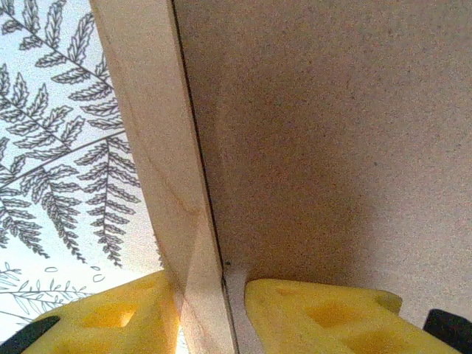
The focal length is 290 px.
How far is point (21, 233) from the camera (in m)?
0.10
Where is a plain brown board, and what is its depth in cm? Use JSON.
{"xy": [136, 29], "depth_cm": 6.4}
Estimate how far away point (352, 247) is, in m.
0.09
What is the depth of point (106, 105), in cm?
7.8
